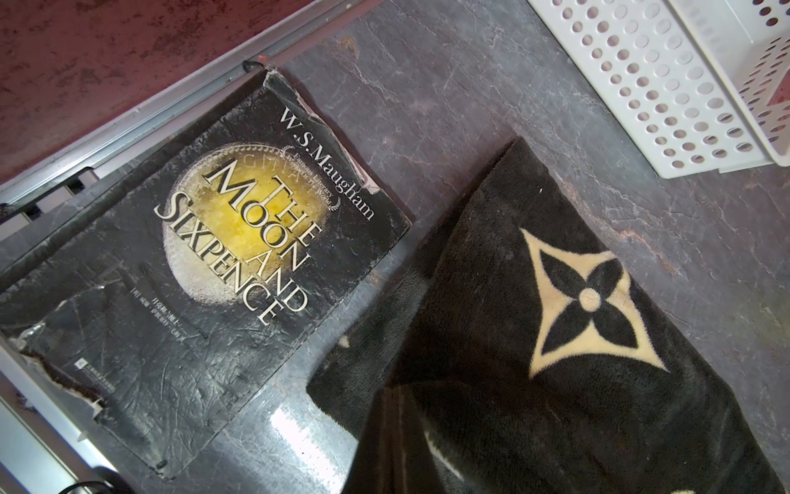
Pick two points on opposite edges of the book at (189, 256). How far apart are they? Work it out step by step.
Actual span ≈ 13.9 cm
Opposite edges: (130, 190), (283, 361)
Apparent span = √((283 - 130)² + (361 - 190)²) = 229 px
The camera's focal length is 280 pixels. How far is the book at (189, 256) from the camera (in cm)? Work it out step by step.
Depth = focal length × actual span / apparent span = 280 × 13.9 / 229 = 17.0 cm
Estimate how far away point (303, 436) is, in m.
0.20
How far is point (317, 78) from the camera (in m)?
0.22
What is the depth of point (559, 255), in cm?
25.7
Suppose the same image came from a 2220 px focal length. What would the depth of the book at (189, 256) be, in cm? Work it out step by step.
Depth = focal length × actual span / apparent span = 2220 × 13.9 / 229 = 134.8 cm
